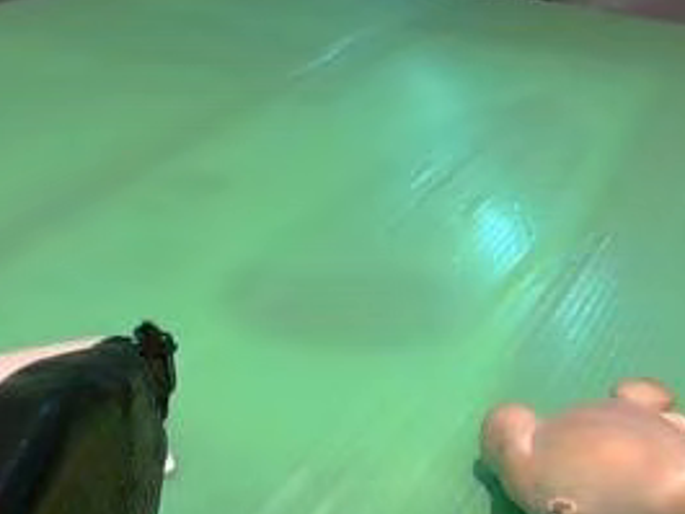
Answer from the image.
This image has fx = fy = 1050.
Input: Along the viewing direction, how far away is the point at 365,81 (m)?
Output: 0.445
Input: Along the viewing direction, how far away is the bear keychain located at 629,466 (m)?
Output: 0.180
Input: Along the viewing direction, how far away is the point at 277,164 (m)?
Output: 0.362
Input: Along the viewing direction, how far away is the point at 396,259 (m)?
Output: 0.304
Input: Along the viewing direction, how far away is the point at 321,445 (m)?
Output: 0.226
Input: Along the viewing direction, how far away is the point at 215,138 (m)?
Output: 0.381
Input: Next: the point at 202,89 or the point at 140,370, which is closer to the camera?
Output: point at 140,370
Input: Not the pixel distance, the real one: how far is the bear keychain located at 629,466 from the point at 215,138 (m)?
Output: 0.236
